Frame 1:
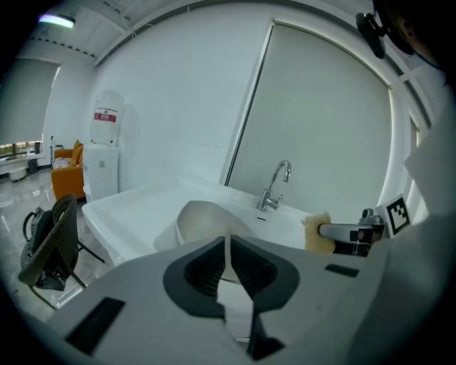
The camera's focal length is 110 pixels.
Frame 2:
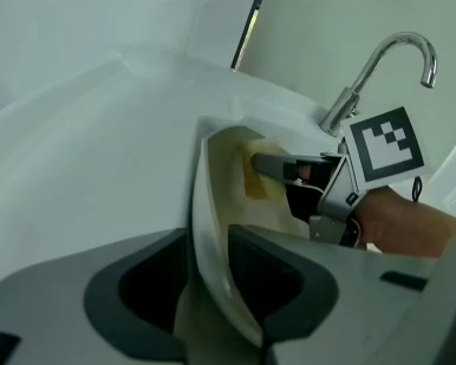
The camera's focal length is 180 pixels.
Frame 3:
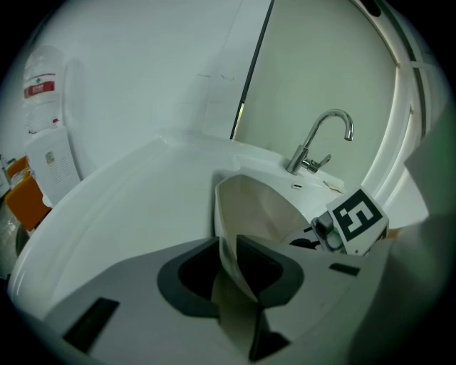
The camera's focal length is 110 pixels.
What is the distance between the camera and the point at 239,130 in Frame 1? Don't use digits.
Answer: six hundred seventy-one millimetres
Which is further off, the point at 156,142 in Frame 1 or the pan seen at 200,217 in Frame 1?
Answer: the point at 156,142 in Frame 1
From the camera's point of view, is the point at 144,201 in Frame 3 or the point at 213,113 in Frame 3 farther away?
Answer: the point at 213,113 in Frame 3
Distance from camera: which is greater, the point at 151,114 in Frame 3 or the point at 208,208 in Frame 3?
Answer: the point at 151,114 in Frame 3
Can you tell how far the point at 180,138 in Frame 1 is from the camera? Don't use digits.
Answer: five hundred ninety-six millimetres
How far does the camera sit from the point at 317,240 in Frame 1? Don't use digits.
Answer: one hundred sixty-five millimetres
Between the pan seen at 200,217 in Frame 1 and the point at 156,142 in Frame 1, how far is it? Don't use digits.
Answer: six hundred seven millimetres
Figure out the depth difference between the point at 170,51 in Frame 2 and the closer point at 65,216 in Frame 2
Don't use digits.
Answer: one hundred seventy-seven millimetres
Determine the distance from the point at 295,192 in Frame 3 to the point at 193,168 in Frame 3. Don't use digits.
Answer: three hundred fifty-two millimetres
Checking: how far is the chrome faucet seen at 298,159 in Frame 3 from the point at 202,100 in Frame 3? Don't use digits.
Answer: three hundred eighty millimetres
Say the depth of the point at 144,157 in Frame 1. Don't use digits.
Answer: six hundred seventy-one millimetres
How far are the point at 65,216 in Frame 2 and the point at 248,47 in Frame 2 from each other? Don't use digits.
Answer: five hundred thirty-seven millimetres
